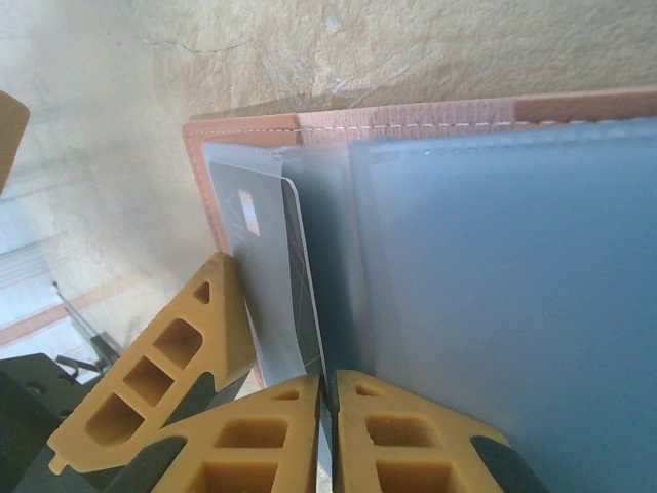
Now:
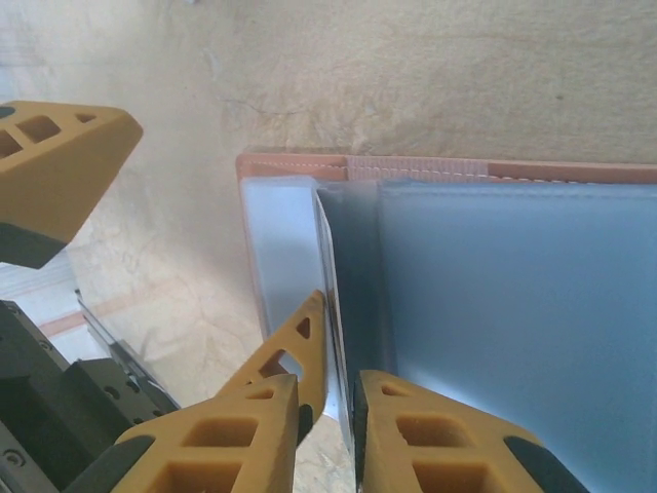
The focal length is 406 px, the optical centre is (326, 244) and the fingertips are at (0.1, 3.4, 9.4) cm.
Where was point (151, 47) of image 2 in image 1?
out of view
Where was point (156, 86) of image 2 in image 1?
[78, 38]
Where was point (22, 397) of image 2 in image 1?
out of view
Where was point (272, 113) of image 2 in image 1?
[209, 51]
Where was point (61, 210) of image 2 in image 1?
out of view
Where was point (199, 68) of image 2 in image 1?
[118, 3]
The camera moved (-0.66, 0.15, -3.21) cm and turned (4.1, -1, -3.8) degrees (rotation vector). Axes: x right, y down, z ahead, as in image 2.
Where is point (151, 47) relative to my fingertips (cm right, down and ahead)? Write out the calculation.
Same point in image 1: out of view, so can't triangulate
Depth ~ 19.2 cm
Right of the camera = (x - centre x) * depth / focal length = (151 - 326) * 19.2 / 406 = -8.3 cm
Down from the camera = (y - centre y) * depth / focal length = (47 - 244) * 19.2 / 406 = -9.3 cm
From the fingertips = (right, down, depth) - fingertips = (-8.3, -9.3, 19.2) - (0.1, 3.4, 9.4) = (-8.4, -12.7, 9.8) cm
Between the fingers? no
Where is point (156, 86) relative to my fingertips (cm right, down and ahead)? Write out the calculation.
Same point in image 1: (78, 38)
Lens distortion: small
Without the rotation = (78, 38) rotated by (-4.1, 1, 3.8) degrees = (108, 60)
Disparity in x = 108 - 156 = -48 px
Pixels from centre = 108 - 326 = -218 px
Depth = (focal length * move right - pixels from centre * move ahead) / disparity = (406 * (-0.66) - (-218) * (-3.21)) / (-48) = (-267.96 - 699.78) / (-48) = -967.74 / (-48) = 20.2 cm
Right of the camera = (x - centre x) * depth / focal length = (156 - 326) * 20.2 / 406 = -8.5 cm
Down from the camera = (y - centre y) * depth / focal length = (86 - 244) * 20.2 / 406 = -7.9 cm
From the fingertips = (right, down, depth) - fingertips = (-8.5, -7.9, 20.2) - (0.1, 3.4, 9.4) = (-8.6, -11.3, 10.8) cm
Between the fingers? no
